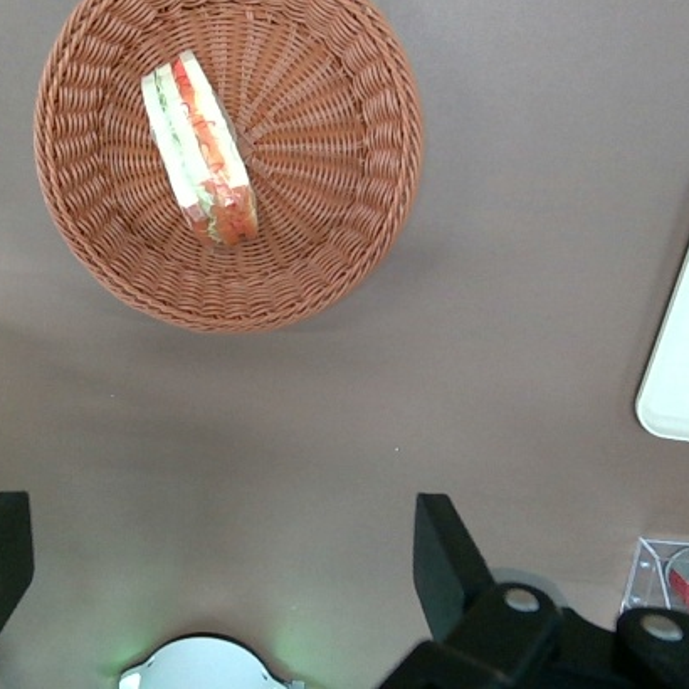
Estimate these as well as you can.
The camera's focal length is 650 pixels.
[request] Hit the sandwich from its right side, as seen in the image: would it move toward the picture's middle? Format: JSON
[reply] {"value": "no"}
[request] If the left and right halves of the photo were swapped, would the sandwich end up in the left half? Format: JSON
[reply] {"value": "no"}
